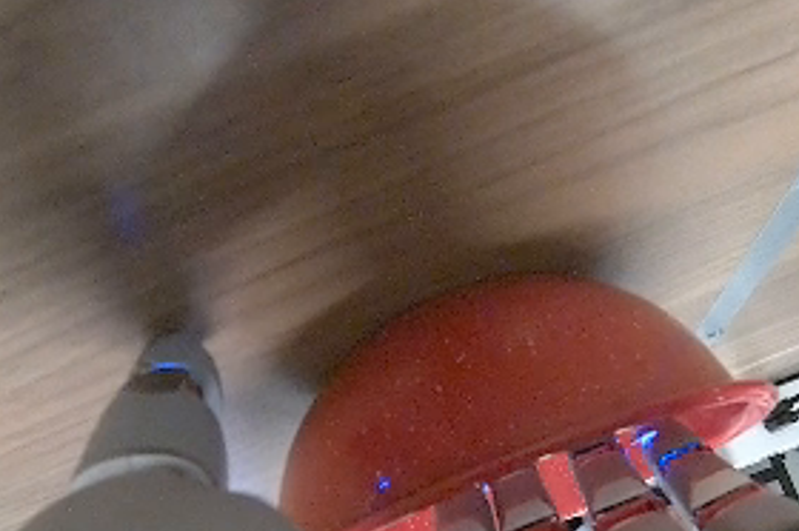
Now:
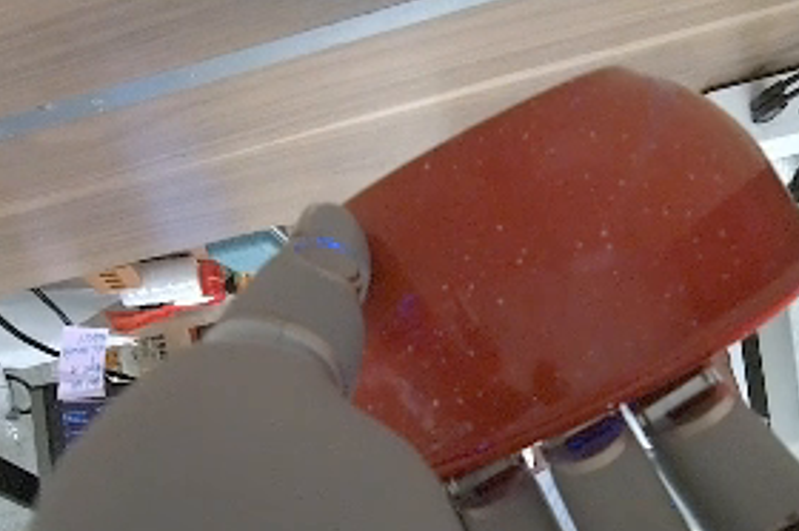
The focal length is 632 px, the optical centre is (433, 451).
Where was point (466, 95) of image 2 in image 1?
hidden
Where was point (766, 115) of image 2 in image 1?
[781, 424]
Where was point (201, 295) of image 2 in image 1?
out of view
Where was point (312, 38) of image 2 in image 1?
hidden
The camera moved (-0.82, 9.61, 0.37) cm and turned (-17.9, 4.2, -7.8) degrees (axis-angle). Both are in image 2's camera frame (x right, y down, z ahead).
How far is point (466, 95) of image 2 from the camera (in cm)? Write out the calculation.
In image 1: hidden, so can't triangulate
Depth by eye ≈ 40.8 cm
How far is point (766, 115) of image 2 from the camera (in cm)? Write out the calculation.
In image 1: (781, 424)
Lens distortion: small, but non-square pixels can throw off triangulation
Depth by eye ≈ 47.5 cm
